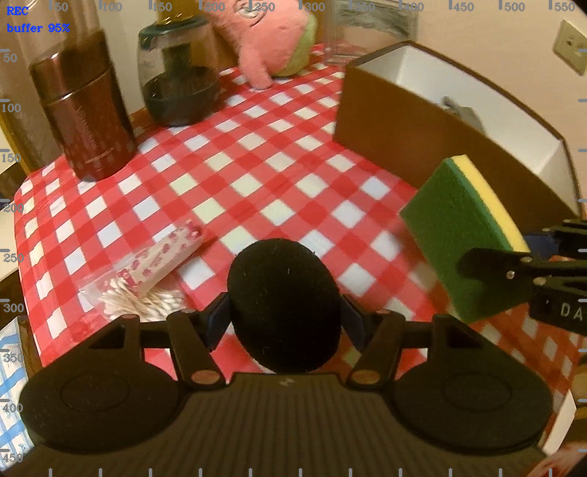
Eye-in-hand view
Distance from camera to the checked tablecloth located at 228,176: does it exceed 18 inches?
no
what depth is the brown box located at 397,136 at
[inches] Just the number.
11.3
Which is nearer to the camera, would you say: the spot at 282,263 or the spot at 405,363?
spot at 282,263
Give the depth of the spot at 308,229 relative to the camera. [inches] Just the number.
11.2
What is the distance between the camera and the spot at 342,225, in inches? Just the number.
11.3
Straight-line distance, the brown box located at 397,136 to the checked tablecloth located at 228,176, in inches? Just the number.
8.1
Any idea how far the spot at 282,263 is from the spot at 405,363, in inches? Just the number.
6.2
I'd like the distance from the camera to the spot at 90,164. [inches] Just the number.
11.2
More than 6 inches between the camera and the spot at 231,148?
yes
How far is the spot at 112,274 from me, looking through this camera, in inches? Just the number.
9.1
